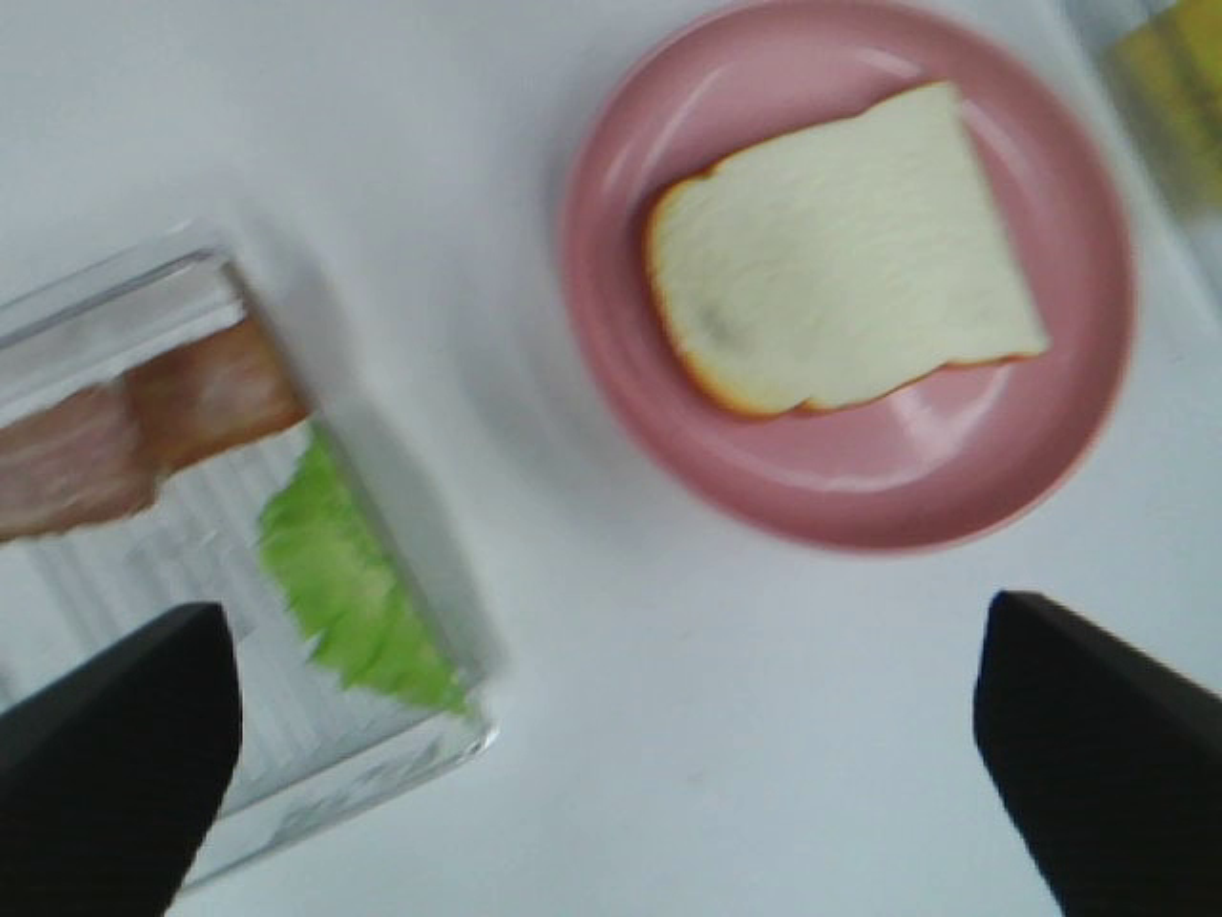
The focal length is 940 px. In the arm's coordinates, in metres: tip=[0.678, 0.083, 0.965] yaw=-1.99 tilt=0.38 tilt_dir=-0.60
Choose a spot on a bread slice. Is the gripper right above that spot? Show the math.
Bread slice: at (833, 266)
Spot straight below the gripper: (550, 504)
Error right in the picture ~ 0.097 m
Error up in the picture ~ 0.088 m
Picture right, in the arm's axes = (cos(yaw), sin(yaw)) = (cos(-1.99), sin(-1.99)) = (-0.407, -0.913)
Picture up, in the arm's axes = (-sin(yaw), cos(yaw)) = (0.913, -0.407)
Move = error right * picture right + error up * picture up = 0.097 * (-0.407, -0.913) + 0.088 * (0.913, -0.407) = (0.041, -0.124) m
Goal = tip + move = (0.678, 0.083) + (0.041, -0.124) = (0.719, -0.041) m
Distance to move = sqrt(0.041**2 + (-0.124)**2) = 0.131 m
Lined up (within 0.02 m)? 0.131 >= 0.02, so no
